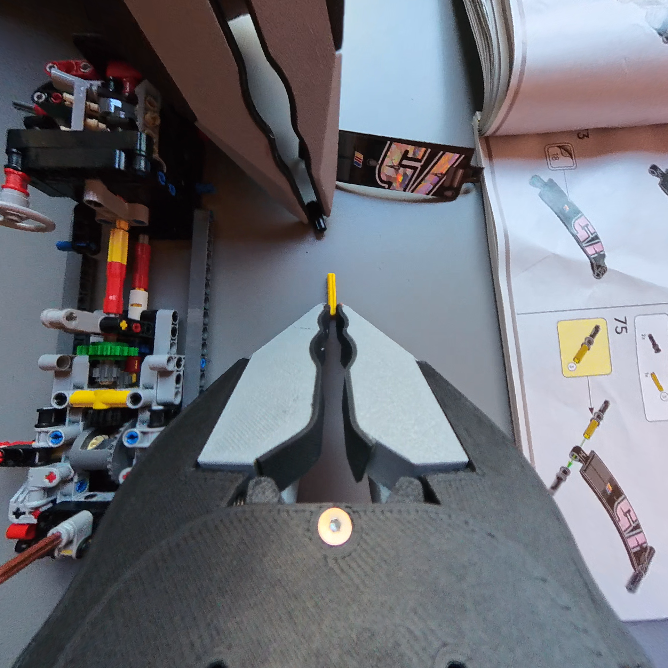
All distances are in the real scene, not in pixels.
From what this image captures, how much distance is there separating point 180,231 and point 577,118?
0.710ft

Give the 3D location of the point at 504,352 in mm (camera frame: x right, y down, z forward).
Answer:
(92, 10, 152)

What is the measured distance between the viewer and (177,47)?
9.7cm

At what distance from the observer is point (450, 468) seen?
64 millimetres

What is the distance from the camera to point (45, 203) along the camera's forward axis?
159mm

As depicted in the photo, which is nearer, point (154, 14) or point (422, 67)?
point (154, 14)

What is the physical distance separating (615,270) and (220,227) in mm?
218

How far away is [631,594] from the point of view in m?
0.138

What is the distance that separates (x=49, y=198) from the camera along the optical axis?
0.521 ft

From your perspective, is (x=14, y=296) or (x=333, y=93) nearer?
(x=333, y=93)

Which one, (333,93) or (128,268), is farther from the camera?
(128,268)

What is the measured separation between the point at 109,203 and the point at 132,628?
14.3cm

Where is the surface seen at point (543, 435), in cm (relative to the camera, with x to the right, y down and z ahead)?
(10.8, 5.3, 14.5)

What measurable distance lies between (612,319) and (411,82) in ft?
0.580

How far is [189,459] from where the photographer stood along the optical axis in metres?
0.065

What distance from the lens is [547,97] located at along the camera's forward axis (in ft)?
0.446

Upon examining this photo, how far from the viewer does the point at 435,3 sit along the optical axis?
0.567 ft

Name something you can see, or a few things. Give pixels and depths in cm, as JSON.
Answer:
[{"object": "grey table", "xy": [397, 274], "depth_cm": 15.7}, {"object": "thin yellow axle", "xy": [331, 288], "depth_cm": 15.0}]
